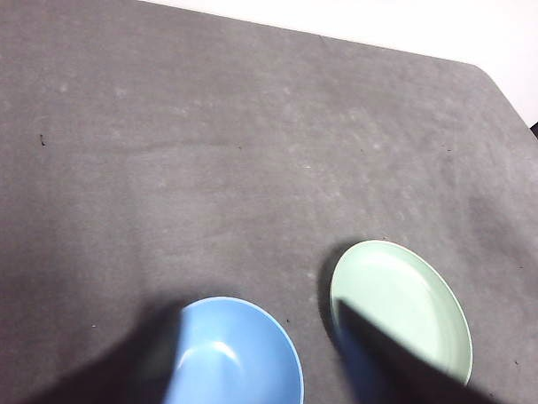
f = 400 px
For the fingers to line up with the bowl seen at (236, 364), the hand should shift one inch left.
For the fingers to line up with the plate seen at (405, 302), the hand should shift seven inches right.
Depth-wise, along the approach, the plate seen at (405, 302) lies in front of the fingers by thirteen inches.
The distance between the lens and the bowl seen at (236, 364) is fifteen inches.
